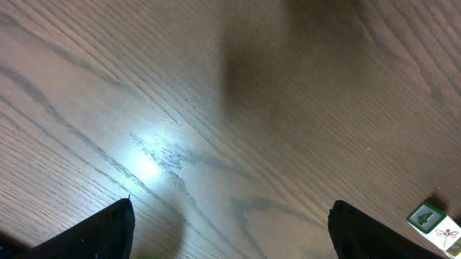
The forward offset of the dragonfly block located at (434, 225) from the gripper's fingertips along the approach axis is 10 centimetres.
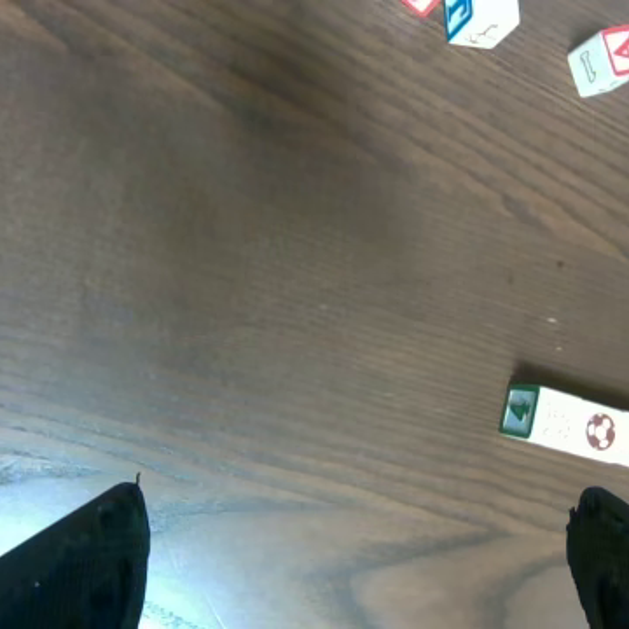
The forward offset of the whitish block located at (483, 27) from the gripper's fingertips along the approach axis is 28 centimetres.
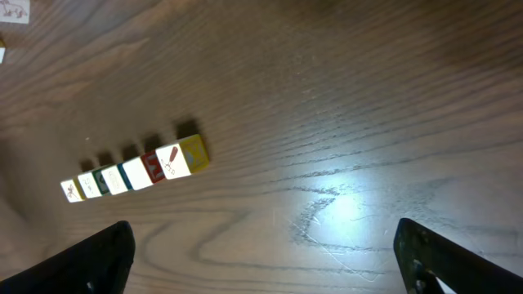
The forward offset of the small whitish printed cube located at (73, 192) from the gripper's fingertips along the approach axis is 19 centimetres.
